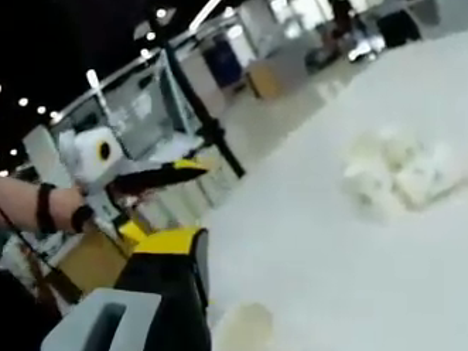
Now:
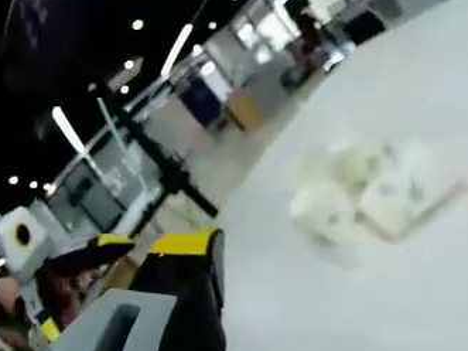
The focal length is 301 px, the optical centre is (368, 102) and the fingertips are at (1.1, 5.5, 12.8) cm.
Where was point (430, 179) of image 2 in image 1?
[449, 169]
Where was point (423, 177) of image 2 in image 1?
[445, 167]
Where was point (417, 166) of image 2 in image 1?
[442, 159]
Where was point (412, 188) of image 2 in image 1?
[435, 174]
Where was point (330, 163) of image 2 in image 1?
[381, 145]
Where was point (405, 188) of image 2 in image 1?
[430, 173]
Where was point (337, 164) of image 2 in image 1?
[384, 148]
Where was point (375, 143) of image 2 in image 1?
[411, 137]
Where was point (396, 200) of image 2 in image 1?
[423, 180]
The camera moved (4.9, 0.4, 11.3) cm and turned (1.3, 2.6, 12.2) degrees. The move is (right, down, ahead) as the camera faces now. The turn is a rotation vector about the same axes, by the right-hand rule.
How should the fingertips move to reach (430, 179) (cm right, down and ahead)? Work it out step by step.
Same point in image 1: (449, 169)
Lens distortion: small
Without the rotation = (449, 169) rotated by (-1.3, -2.6, -12.2) degrees = (448, 158)
Parallax in y = 158 - 179 = -21 px
Pixels from centre = 158 - 102 = 56 px
Depth = (focal length * move down - pixels from centre * move ahead) / parallax = (301 * 0.4 - 56 * 11.3) / (-21) = (120.4 - 632.8) / (-21) = -512.4 / (-21) = 24.4 cm
Right of the camera ~ 5.2 cm
Down from the camera ~ 6.4 cm
Offset = (right, down, depth) - fingertips = (5.2, 6.4, 24.4) - (1.1, 5.5, 12.8) = (4.1, 0.9, 11.6) cm
Between the fingers? no
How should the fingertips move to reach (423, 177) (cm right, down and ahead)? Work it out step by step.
Same point in image 1: (445, 167)
Lens distortion: too large to triangulate
Depth ~ 25.1 cm
Right of the camera ~ 4.7 cm
Down from the camera ~ 6.4 cm
Offset = (right, down, depth) - fingertips = (4.7, 6.4, 25.1) - (1.1, 5.5, 12.8) = (3.6, 0.9, 12.3) cm
Between the fingers? no
